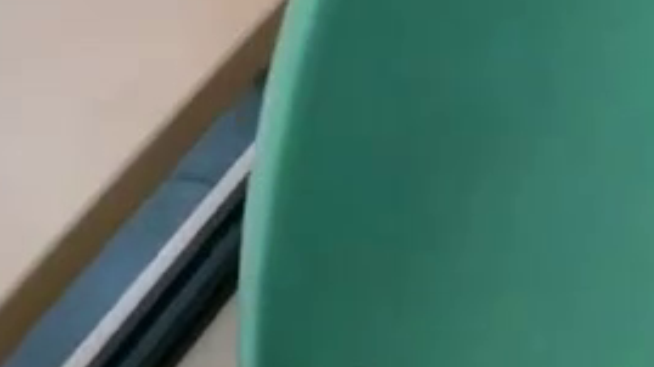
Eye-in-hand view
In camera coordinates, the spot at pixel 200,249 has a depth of 331 millimeters.
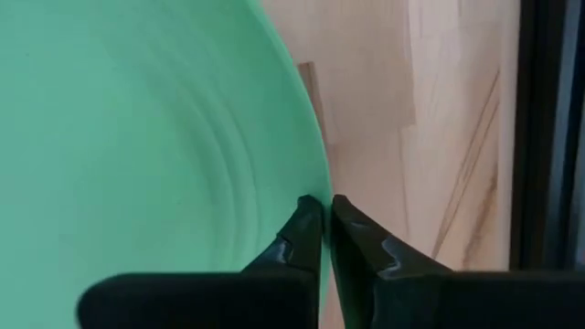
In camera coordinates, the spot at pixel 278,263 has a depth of 61 millimeters.
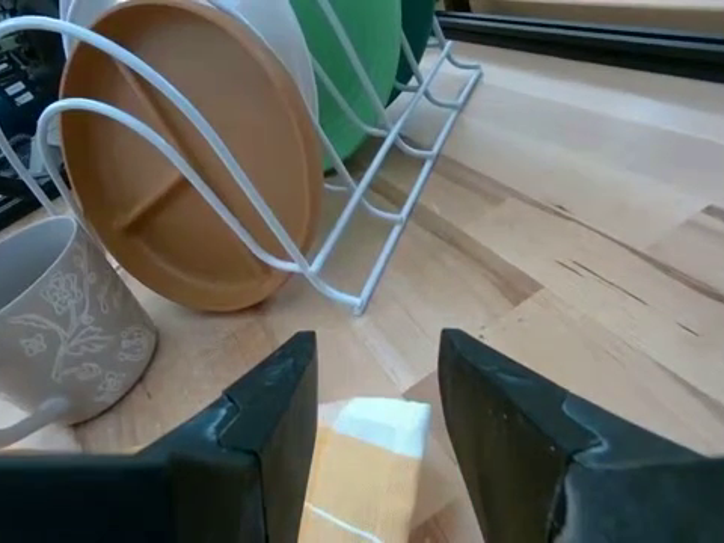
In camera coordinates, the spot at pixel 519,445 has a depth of 73 millimeters.
